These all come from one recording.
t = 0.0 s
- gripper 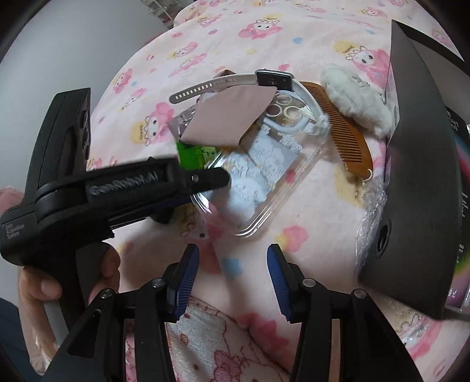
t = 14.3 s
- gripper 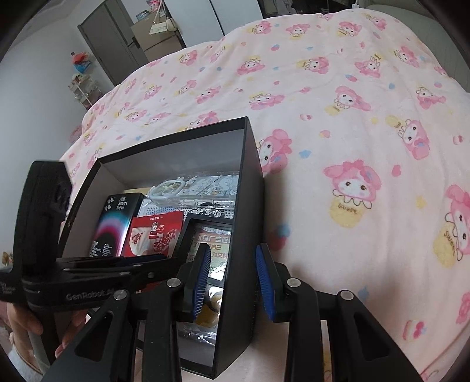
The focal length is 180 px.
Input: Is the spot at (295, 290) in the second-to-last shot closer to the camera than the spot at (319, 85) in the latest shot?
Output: Yep
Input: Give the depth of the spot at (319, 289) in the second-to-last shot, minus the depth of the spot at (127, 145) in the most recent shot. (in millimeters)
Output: -332
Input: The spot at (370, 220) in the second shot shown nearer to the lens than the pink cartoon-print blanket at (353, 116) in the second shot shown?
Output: Yep
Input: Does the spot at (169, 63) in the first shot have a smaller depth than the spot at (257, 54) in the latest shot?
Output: Yep
